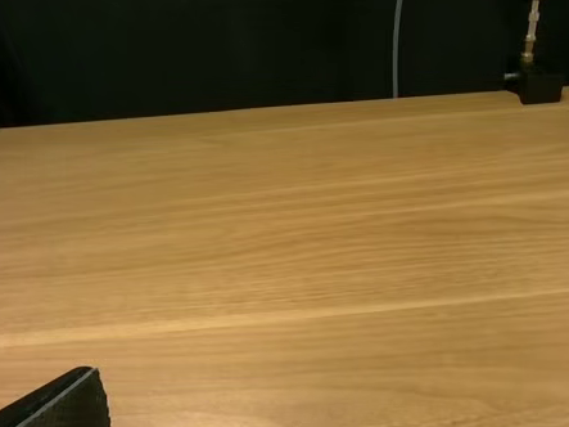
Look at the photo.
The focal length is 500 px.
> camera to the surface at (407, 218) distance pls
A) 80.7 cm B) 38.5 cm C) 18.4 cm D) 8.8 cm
B
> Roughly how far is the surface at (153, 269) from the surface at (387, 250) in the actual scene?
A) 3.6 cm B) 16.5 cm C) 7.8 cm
B
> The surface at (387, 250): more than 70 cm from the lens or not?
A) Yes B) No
B
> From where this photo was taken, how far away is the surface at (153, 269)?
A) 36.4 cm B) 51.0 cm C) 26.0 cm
A
